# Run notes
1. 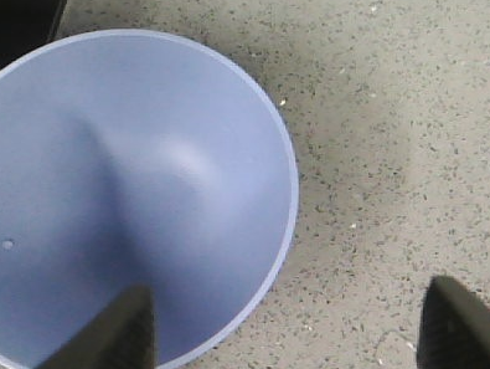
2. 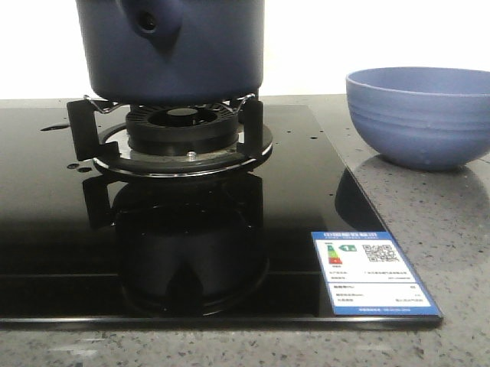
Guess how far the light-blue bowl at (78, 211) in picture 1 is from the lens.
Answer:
31.4 centimetres
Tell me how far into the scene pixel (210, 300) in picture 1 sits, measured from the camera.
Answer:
26.7 centimetres
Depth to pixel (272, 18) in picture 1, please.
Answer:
36.0 centimetres
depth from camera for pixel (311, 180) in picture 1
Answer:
32.5 centimetres
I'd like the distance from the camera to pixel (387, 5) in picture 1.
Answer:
36.0 centimetres
